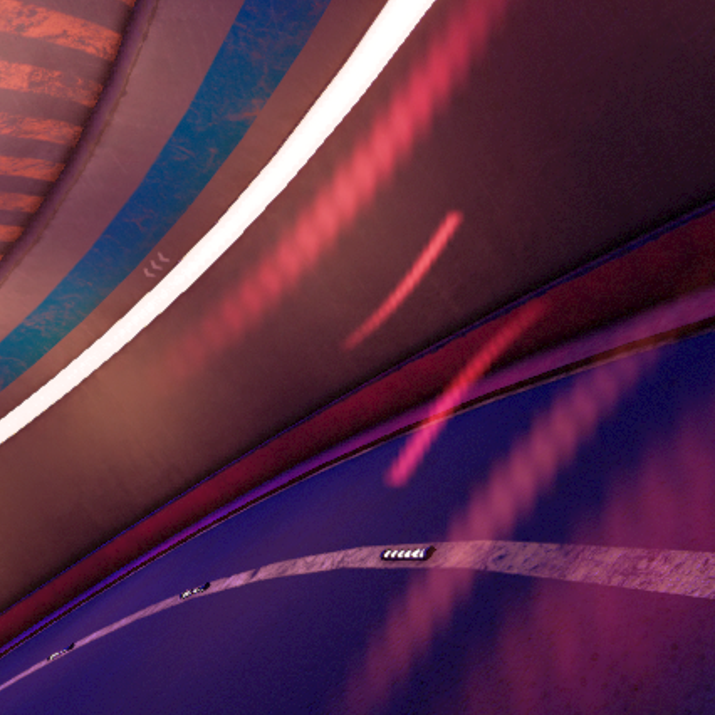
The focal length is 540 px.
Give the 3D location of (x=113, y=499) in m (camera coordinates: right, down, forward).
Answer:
(-10.60, 6.20, 25.97)

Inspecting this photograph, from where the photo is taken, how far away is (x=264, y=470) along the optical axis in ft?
70.7

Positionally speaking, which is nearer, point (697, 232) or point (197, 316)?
point (697, 232)

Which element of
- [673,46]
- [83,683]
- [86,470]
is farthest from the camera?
[86,470]

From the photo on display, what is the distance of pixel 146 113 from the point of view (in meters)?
14.6

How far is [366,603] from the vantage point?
746 centimetres

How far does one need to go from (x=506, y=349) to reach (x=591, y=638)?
9.57m

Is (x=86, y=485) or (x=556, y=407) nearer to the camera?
(x=556, y=407)

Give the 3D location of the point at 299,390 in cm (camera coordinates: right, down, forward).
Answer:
(-195, 112, 1983)

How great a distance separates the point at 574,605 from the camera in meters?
4.70

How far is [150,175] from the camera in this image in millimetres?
16918

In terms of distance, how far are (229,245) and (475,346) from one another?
9.94 meters

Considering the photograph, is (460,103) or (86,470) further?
(86,470)

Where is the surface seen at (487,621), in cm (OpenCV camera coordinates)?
(132, 261, 535)

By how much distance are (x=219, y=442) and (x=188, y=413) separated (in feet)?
5.53

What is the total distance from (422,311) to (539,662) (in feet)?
37.6

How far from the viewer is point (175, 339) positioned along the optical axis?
21884mm

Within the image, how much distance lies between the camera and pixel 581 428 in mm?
7665

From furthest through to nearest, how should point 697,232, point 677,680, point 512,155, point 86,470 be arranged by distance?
point 86,470 → point 512,155 → point 697,232 → point 677,680

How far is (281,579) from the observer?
34.9 feet

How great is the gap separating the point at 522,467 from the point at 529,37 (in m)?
7.99

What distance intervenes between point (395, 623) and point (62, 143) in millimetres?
15187

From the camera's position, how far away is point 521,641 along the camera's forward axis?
478cm
